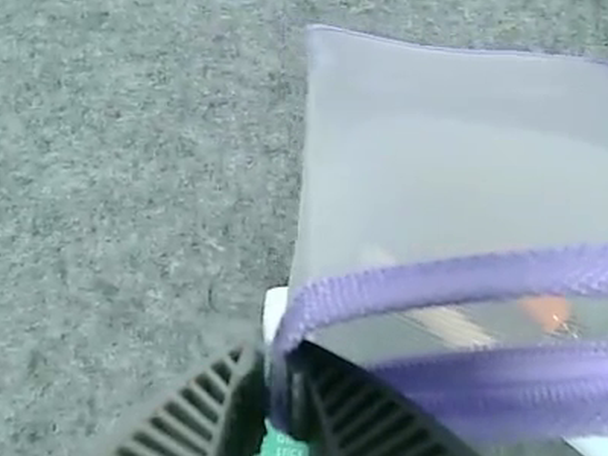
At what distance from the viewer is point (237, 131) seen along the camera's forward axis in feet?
0.962

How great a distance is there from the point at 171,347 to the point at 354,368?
0.150m

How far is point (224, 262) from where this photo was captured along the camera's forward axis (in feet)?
0.882

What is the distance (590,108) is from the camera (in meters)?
0.289

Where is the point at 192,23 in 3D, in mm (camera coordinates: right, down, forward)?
(-51, -93, 315)

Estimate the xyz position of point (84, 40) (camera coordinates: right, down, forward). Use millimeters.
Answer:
(-97, -83, 308)

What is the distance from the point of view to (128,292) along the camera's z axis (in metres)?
0.262

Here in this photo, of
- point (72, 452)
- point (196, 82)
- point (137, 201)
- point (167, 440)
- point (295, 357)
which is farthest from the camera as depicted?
point (196, 82)

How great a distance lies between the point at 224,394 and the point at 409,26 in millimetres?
251

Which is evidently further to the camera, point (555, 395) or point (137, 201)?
point (137, 201)

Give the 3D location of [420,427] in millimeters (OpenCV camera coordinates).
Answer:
(17, 29, 100)

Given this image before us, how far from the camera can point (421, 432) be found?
3.90 inches

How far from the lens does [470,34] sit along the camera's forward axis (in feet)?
1.050

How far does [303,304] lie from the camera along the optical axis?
0.378 ft

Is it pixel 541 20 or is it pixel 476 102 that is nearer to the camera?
pixel 476 102

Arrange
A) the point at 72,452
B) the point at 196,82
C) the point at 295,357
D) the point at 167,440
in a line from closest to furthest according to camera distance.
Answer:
1. the point at 167,440
2. the point at 295,357
3. the point at 72,452
4. the point at 196,82

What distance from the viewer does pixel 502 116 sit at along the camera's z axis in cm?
27.8

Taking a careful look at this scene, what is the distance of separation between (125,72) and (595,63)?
0.213 m

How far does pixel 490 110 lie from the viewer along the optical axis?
280mm

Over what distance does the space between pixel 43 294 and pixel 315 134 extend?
125 mm

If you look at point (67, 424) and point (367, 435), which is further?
point (67, 424)

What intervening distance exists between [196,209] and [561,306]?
0.145 m

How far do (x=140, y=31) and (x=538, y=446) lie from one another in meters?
0.240
